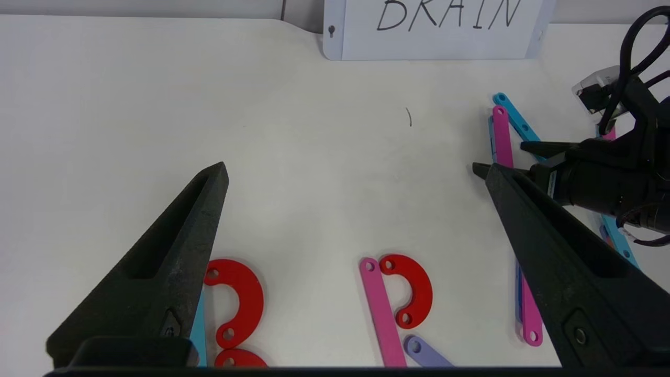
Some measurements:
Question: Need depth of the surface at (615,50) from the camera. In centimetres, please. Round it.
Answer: 58 cm

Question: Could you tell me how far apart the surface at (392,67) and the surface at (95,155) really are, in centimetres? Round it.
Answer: 35 cm

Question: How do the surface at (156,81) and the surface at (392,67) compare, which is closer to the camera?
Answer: The surface at (156,81)

